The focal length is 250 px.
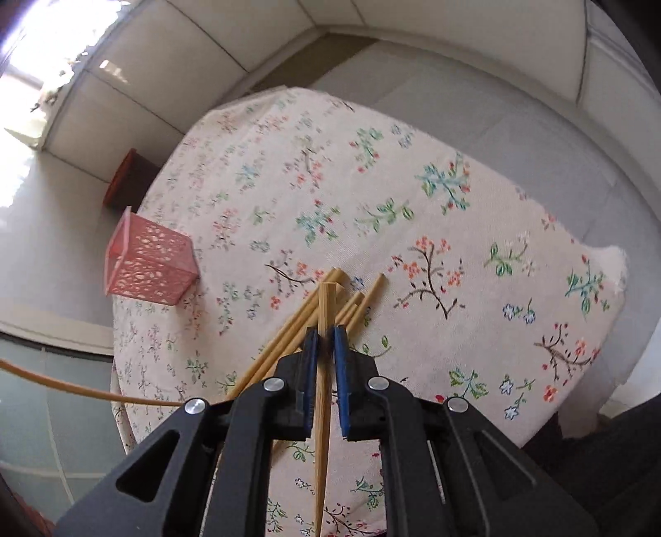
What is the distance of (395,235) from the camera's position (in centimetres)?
17.9

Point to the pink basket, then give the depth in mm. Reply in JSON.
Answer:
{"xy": [151, 264], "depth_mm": 226}

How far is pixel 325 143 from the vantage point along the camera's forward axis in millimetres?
236

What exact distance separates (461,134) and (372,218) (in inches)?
17.50

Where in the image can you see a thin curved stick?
(83, 393)

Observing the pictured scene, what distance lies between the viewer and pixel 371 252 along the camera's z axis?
18.4 cm

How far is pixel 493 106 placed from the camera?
41.1 centimetres

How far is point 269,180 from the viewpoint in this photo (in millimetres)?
259

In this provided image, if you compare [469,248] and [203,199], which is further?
[203,199]

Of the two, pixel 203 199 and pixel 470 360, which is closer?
pixel 470 360

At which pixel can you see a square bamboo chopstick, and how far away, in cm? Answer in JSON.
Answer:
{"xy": [327, 306], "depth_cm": 12.2}

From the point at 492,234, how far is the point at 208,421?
184mm

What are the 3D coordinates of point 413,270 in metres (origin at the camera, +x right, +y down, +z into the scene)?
(0.060, -0.002, 0.166)

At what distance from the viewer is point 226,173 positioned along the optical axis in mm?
308

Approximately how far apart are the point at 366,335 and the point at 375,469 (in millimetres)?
102

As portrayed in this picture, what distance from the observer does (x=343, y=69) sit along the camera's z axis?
2.234ft

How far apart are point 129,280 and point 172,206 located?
0.631 feet

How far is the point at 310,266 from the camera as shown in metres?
0.206

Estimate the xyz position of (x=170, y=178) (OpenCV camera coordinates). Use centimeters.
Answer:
(-29.3, -17.9, 39.1)

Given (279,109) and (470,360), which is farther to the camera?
(279,109)
